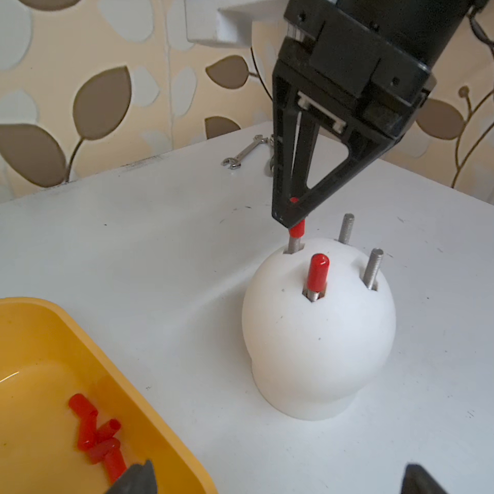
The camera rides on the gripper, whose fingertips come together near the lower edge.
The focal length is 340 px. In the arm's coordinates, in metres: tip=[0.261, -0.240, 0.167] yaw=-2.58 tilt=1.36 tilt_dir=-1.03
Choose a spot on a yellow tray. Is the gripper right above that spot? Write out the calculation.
Yellow tray: at (9, 486)
Spot straight below the gripper: below the picture
Gap right in the picture ≈ -0.160 m
Gap up in the picture ≈ 0.056 m
Picture right, in the arm's axes = (cos(yaw), sin(yaw)) = (cos(-2.58), sin(-2.58)) = (-0.846, -0.533)
Picture up, in the arm's axes = (-sin(yaw), cos(yaw)) = (0.533, -0.846)
Move = gap right × picture right + gap up × picture up = -0.160 × (-0.846, -0.533) + 0.056 × (0.533, -0.846) = (0.165, 0.038) m
New position = tip + move = (0.261, -0.240) + (0.165, 0.038) = (0.426, -0.202) m
Distance to move = √(0.165² + 0.038²) = 0.169 m
Lined up (within 0.02 m)? 0.169 ≥ 0.02, so no
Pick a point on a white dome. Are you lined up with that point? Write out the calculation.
White dome: at (318, 348)
Spot straight below the gripper: below the picture
Gap right in the picture ≈ 0.034 m
Gap up in the picture ≈ 0.110 m
Picture right, in the arm's axes = (cos(yaw), sin(yaw)) = (cos(-2.58), sin(-2.58)) = (-0.846, -0.533)
Picture up, in the arm's axes = (-sin(yaw), cos(yaw)) = (0.533, -0.846)
Move = gap right × picture right + gap up × picture up = 0.034 × (-0.846, -0.533) + 0.110 × (0.533, -0.846) = (0.030, -0.111) m
New position = tip + move = (0.261, -0.240) + (0.030, -0.111) = (0.291, -0.351) m
Distance to move = √(0.030² + (-0.111)²) = 0.115 m
Lined up (within 0.02 m)? 0.115 ≥ 0.02, so no
